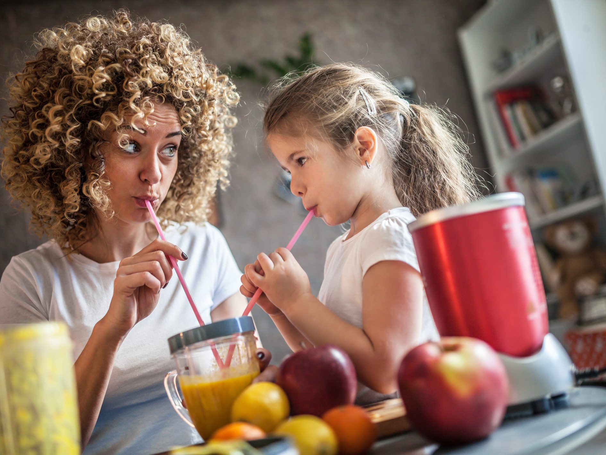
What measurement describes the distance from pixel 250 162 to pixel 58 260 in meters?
1.91

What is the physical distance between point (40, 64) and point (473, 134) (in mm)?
2782

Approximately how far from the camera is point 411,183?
1.07 metres

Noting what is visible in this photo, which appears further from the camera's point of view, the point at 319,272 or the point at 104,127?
the point at 319,272

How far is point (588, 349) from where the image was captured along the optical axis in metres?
2.54

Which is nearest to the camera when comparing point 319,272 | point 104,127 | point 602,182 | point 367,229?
point 367,229

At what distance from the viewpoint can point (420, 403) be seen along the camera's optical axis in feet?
1.55

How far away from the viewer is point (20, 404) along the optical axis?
1.44ft

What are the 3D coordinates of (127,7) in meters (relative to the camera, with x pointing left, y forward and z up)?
(1.03, 2.98, 1.29)

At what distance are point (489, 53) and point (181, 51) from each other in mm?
2713

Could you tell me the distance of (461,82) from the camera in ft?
11.3

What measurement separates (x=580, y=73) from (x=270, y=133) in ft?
6.81

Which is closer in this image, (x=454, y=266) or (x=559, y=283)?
(x=454, y=266)

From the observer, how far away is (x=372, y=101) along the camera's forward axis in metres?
1.06

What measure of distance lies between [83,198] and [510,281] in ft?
3.28

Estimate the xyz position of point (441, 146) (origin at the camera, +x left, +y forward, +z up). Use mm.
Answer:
(-300, 1103, 175)

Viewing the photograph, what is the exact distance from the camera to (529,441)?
0.43 m

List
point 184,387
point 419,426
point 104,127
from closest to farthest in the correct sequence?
1. point 419,426
2. point 184,387
3. point 104,127

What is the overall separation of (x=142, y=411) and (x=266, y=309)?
461 mm

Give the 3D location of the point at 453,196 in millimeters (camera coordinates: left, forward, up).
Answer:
(-321, 1088, 66)

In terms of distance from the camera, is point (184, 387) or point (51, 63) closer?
point (184, 387)

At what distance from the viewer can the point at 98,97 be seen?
1067 mm

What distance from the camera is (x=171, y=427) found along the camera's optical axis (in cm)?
110
